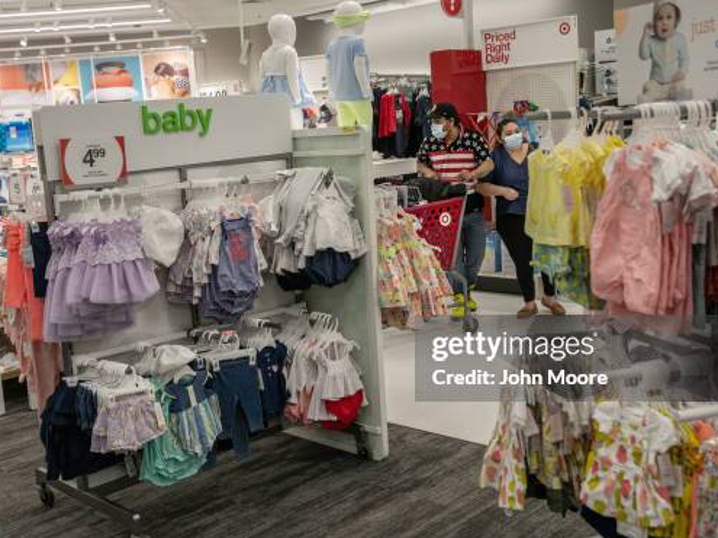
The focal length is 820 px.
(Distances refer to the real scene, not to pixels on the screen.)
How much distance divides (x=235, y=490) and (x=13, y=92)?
47.3 feet

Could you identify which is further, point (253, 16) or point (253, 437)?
point (253, 16)

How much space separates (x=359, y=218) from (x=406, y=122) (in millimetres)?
5350

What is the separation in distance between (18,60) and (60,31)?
1217mm

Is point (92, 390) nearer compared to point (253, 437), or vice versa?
point (92, 390)

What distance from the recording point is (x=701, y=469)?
2.13 m

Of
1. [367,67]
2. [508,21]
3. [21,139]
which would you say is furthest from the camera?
[508,21]

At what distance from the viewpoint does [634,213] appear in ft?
8.42

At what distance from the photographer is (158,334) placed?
13.3ft

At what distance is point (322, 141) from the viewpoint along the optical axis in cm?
434

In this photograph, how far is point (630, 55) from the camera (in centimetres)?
809

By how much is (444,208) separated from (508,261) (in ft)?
8.73

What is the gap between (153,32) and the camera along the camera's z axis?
1707cm

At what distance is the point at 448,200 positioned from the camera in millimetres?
5445

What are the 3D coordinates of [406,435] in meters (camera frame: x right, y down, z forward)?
(0.27, 0.93, 4.57)

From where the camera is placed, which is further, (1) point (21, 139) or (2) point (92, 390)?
(1) point (21, 139)

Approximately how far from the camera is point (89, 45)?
57.8 feet

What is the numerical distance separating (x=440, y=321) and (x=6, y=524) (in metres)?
3.78

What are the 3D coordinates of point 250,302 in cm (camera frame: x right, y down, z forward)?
(-53, 16, 393)

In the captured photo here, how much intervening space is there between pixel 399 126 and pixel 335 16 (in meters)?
3.89

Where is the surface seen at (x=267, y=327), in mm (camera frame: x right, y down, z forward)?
(-483, 306, 4300)

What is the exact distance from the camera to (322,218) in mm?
3910

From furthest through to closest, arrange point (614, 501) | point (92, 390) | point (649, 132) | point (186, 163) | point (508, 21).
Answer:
point (508, 21), point (186, 163), point (92, 390), point (649, 132), point (614, 501)
